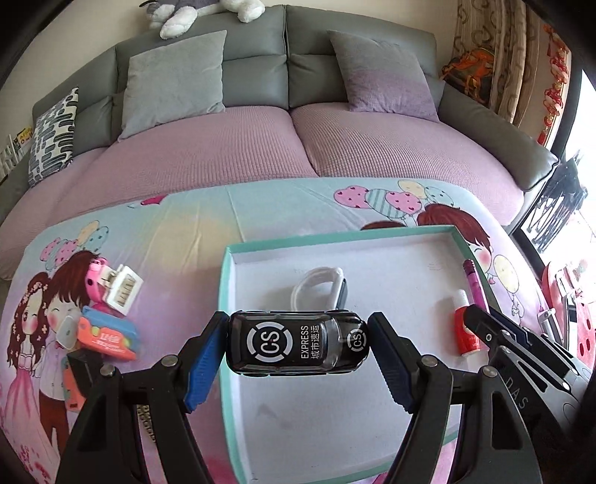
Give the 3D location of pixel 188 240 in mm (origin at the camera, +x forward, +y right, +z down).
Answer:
(272, -140, -21)

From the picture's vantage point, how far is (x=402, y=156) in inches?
17.40

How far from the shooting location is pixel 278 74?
67.4 centimetres

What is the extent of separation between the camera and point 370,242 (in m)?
0.255

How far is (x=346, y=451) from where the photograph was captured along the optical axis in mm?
138

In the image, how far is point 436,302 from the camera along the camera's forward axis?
0.221m

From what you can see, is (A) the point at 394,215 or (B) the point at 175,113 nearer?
(A) the point at 394,215

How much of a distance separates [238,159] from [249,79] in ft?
1.674

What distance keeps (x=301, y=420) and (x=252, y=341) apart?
0.403 ft

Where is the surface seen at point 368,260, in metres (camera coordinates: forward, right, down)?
(0.254, 0.081, 0.005)

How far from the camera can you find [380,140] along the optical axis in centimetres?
47.3

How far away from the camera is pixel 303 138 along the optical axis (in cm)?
56.3

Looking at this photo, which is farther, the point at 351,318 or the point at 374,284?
the point at 374,284

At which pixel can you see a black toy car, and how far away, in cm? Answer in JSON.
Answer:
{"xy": [298, 344], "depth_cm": 9.1}

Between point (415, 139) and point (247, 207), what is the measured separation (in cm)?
50.1

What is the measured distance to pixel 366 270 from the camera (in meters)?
0.246

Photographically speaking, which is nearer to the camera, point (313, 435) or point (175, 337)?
point (313, 435)

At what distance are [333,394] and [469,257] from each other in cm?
23.2
